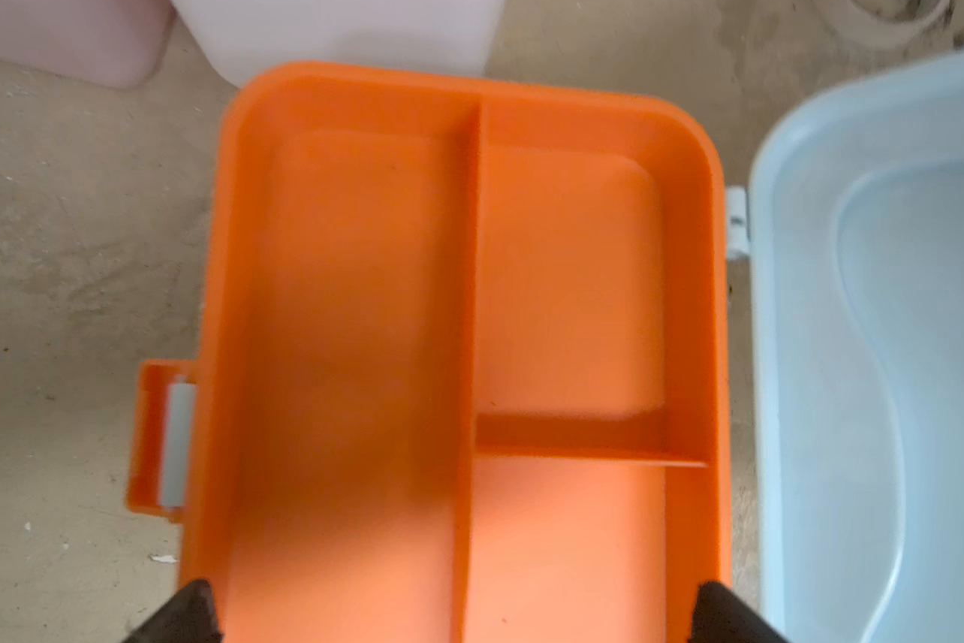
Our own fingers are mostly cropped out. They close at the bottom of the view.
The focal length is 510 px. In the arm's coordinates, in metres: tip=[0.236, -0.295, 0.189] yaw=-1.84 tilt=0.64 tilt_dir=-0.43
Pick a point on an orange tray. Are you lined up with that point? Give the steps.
Orange tray: at (453, 517)
Going straight down, the gripper lands at: (428, 527)
Error right in the picture ≈ 0.008 m
Error up in the picture ≈ 0.003 m
Picture right, in the arm's axes = (cos(yaw), sin(yaw)) = (cos(-1.84), sin(-1.84)) = (-0.266, -0.964)
Picture up, in the arm's axes = (-sin(yaw), cos(yaw)) = (0.964, -0.266)
Move = error right × picture right + error up × picture up = 0.008 × (-0.266, -0.964) + 0.003 × (0.964, -0.266) = (0.001, -0.009) m
Goal = tip + move = (0.236, -0.295) + (0.001, -0.009) = (0.237, -0.304) m
Distance to move = √(0.001² + (-0.009)²) = 0.009 m
Lined up (within 0.02 m)? 0.009 < 0.02, so yes
